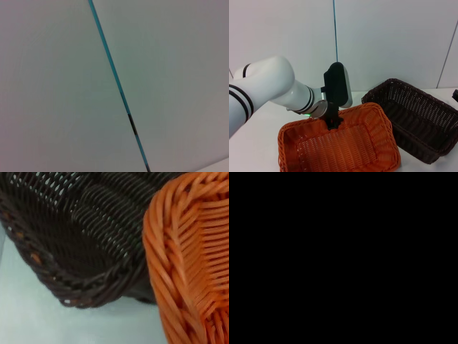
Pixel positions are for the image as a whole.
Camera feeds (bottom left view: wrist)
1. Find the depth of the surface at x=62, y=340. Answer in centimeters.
Close to 35.0 cm.
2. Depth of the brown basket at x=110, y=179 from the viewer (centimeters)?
37.2 cm from the camera.
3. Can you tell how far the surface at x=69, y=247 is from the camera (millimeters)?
That's 305 mm.
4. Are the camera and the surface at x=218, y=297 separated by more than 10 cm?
yes
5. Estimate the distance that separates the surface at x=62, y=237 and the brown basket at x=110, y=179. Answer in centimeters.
approx 8.3 cm
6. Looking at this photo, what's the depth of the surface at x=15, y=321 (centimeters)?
I'd say 37.7 cm.
